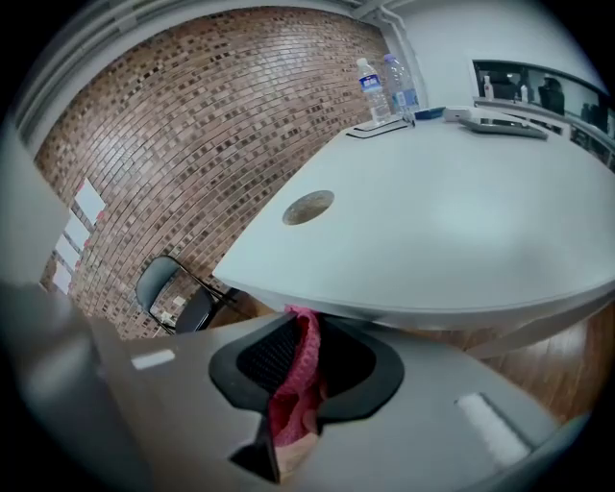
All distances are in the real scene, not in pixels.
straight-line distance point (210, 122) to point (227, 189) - 53.7cm
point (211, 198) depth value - 96.1cm
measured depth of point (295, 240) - 12.4cm
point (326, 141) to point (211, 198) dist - 122.3cm
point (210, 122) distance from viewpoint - 75.1cm
